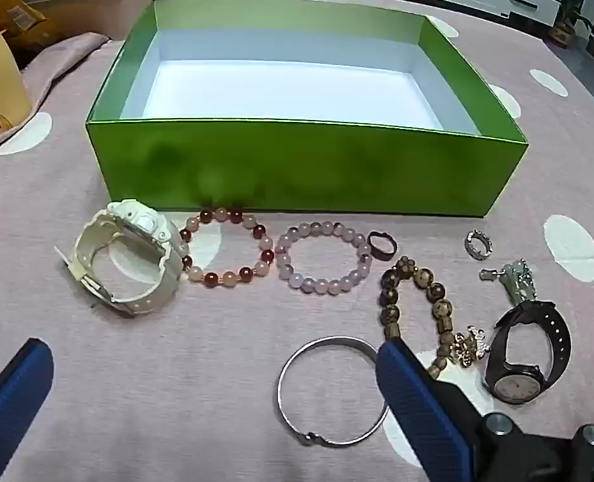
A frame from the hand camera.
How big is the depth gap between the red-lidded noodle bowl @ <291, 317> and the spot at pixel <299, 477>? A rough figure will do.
No red-lidded noodle bowl visible.

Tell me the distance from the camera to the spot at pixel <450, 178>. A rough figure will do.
25 cm.

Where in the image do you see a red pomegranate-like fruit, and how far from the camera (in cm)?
No red pomegranate-like fruit in view.

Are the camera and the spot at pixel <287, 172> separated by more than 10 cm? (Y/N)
Y.

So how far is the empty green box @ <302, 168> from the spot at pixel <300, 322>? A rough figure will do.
9 cm.

